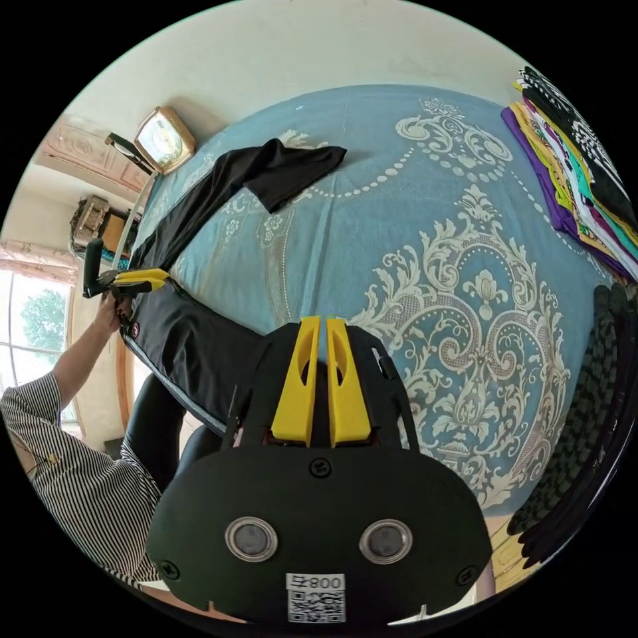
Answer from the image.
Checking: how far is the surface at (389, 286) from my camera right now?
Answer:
22.6 cm
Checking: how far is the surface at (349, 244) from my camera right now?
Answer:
25.0 cm
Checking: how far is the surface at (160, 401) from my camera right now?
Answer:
41.7 cm
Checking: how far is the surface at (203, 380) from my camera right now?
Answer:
34.0 cm
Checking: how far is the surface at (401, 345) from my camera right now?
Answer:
21.4 cm
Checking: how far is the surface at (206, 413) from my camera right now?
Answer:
33.3 cm
